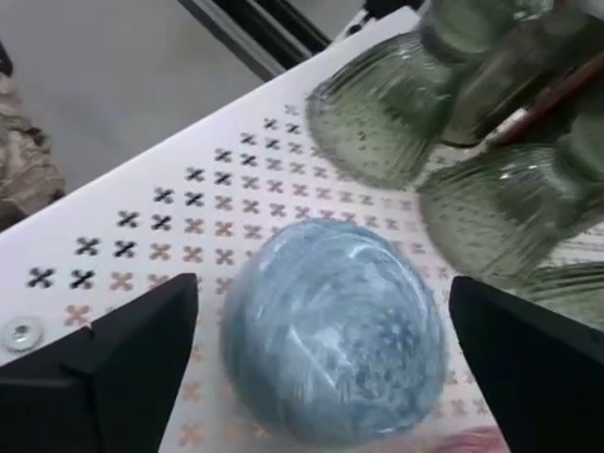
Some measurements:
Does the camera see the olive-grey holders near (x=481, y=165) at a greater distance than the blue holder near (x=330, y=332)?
Yes
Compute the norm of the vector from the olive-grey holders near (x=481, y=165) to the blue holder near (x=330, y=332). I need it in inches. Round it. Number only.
5
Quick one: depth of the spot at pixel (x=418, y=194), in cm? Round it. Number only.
20
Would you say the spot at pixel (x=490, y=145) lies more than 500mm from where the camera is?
No
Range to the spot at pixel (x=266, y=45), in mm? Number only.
463
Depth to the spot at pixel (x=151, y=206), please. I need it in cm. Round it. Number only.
14
